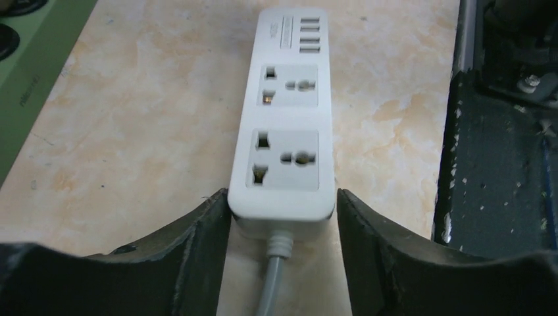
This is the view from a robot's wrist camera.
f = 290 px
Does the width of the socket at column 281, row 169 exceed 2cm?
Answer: yes
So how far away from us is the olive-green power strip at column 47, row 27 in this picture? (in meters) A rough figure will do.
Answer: about 0.18m
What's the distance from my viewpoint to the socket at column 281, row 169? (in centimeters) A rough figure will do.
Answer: about 13cm
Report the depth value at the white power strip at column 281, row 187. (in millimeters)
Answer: about 130mm
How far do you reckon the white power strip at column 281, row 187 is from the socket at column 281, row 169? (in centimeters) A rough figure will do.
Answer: about 1cm
